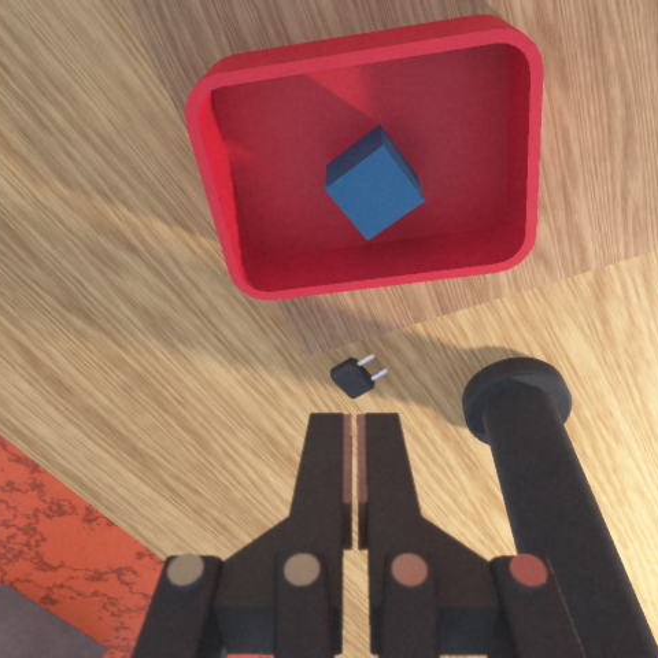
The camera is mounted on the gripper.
Could you work out how far sideways the hand has to go to line up with the point at <158, 99> in metres? Reply in plain English. Close to 0.123m left.
In the approach direction, what's the distance between the fingertips and the point at <203, 14> in metres? Reply in plain English. Approximately 0.320m.
What's the approach-axis offset to the bin located at <425, 114> from the fingertips in metres? Reply in plain English. The bin located at <425, 114> is 0.316m ahead.
What's the left-right separation from the fingertips to the charger located at <355, 376> in metres? Reply in plain English. Approximately 0.007m right.
Would the hand remain short of the charger located at <355, 376> following a 0.7m forward move along its axis? Reply YES or NO. NO
The cube located at <373, 183>: still ahead of the fingertips after they advance 0.17m in the direction they face? Reply YES or NO. YES
What forward advance puts the fingertips level with the point at <126, 104> in metres? Reply in plain English. The point at <126, 104> is 0.319m ahead.
